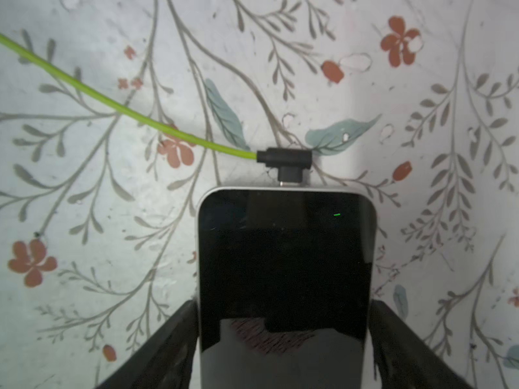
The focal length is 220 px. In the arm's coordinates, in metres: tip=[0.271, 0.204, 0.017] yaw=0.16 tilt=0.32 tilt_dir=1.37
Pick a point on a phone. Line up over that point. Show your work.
Phone: at (286, 243)
Where the gripper would land: (286, 314)
Offset right in the image ≈ 0.000 m
Offset up in the image ≈ 0.031 m
Image right, in the arm's axes = (cos(yaw), sin(yaw)) = (cos(0.16), sin(0.16)) = (0.987, 0.159)
Image up, in the arm's axes = (-sin(yaw), cos(yaw)) = (-0.159, 0.987)
Move = offset right · image right + offset up · image up = 0.000 · (0.987, 0.159) + 0.031 · (-0.159, 0.987) = (-0.005, 0.031) m
New position = tip + move = (0.271, 0.204) + (-0.005, 0.031) = (0.266, 0.235) m
Length of the move = √((-0.005)² + 0.031²) = 0.031 m
Lined up already (within 0.02 m)? 0.031 ≥ 0.02, so no
